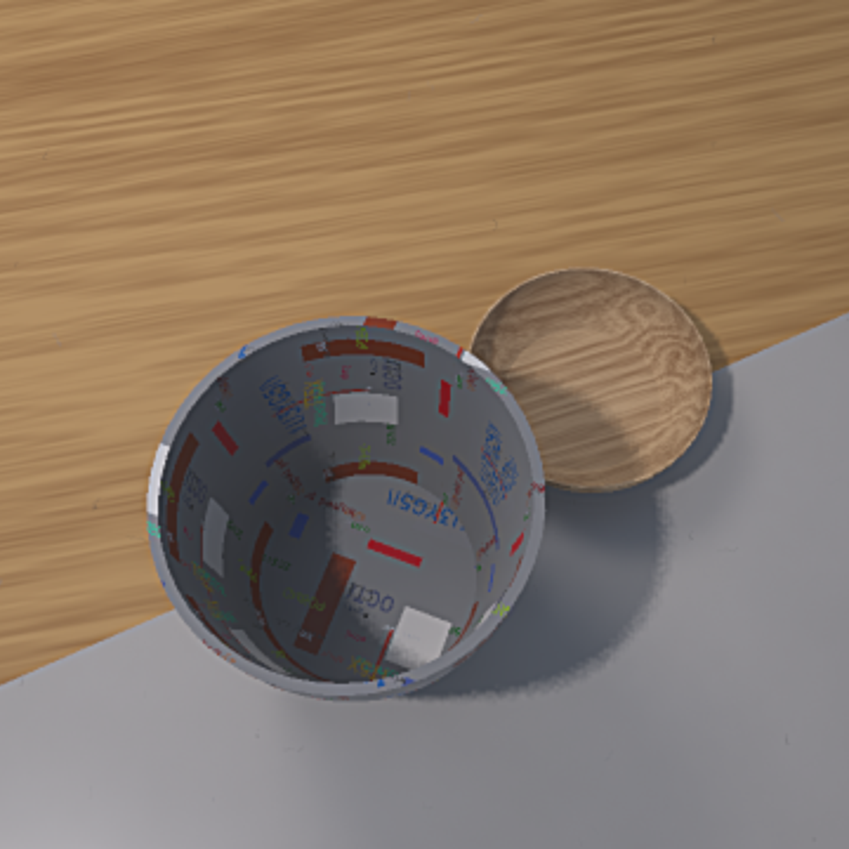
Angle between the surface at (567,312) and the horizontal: 42°
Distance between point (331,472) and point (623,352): 5.2 inches
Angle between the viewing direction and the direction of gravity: 23°
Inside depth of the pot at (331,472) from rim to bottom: 3.9 inches
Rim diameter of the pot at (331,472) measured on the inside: 4.5 inches
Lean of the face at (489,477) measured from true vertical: 9°
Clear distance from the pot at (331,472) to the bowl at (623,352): 0.7 inches
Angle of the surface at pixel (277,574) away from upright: 90°
